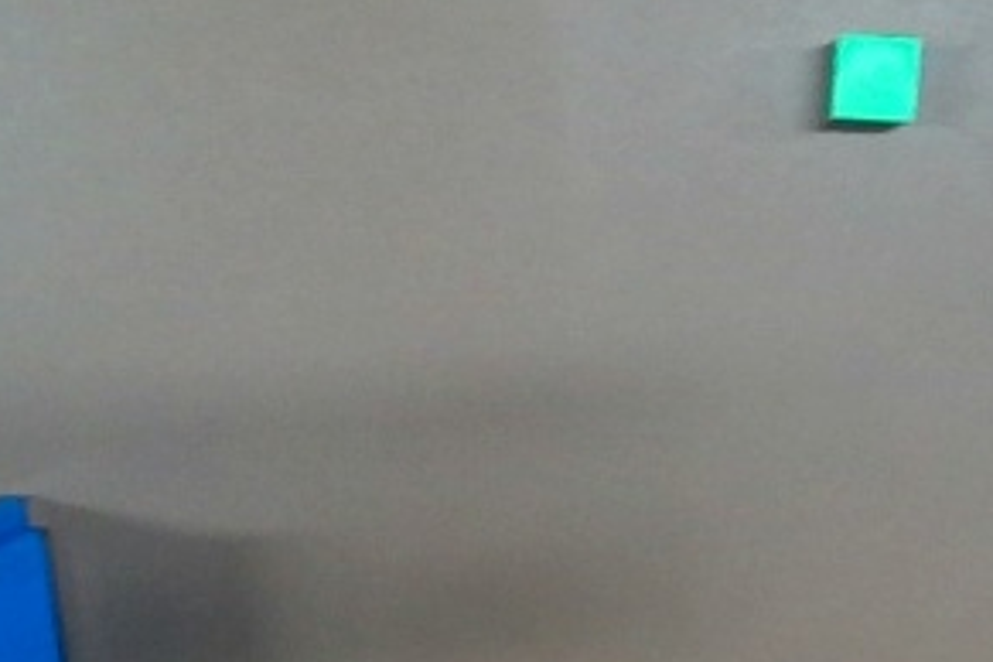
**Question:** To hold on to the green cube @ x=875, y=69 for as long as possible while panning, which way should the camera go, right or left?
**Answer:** right

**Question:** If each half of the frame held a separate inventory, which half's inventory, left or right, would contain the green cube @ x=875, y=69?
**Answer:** right

